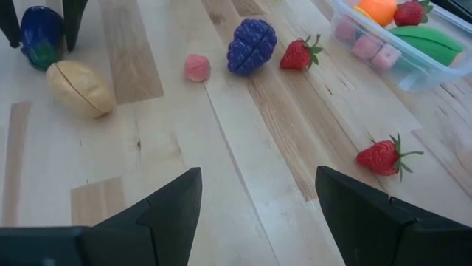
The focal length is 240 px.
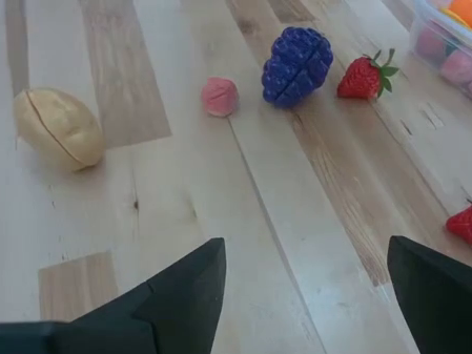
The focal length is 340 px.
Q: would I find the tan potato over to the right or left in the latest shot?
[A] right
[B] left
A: B
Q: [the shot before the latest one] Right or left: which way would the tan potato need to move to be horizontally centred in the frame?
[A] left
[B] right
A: B
